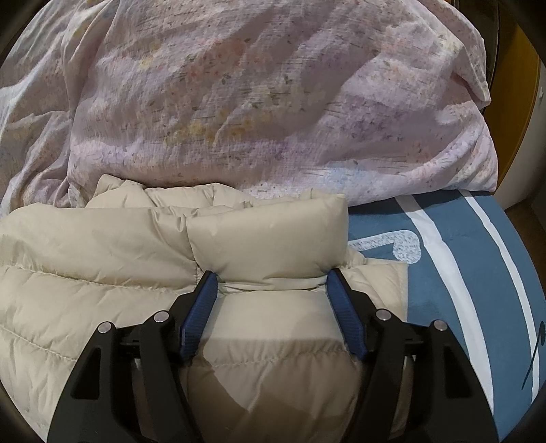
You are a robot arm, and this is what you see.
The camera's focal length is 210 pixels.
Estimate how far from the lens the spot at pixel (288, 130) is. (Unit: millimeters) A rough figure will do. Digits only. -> 133
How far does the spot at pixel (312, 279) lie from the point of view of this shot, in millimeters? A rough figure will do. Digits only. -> 113
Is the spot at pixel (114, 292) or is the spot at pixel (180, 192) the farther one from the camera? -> spot at pixel (180, 192)
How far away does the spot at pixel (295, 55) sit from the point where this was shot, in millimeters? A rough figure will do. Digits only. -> 95
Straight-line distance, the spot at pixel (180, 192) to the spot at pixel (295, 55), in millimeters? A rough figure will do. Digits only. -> 123
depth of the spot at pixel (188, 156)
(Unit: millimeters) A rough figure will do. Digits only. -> 139
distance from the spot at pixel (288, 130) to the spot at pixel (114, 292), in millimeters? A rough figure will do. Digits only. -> 153
